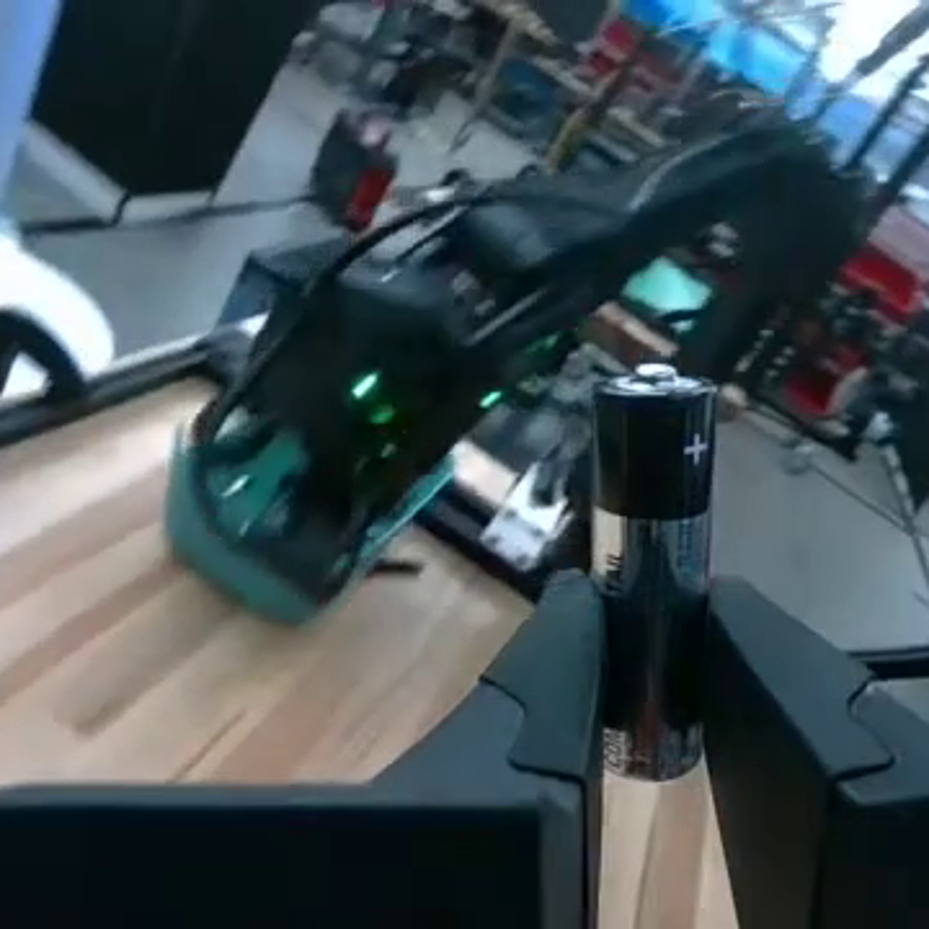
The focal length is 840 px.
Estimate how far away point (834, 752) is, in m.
0.064
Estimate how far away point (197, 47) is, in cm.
273.8
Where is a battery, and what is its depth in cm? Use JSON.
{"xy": [656, 403], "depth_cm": 9.3}
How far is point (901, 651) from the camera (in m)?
0.696
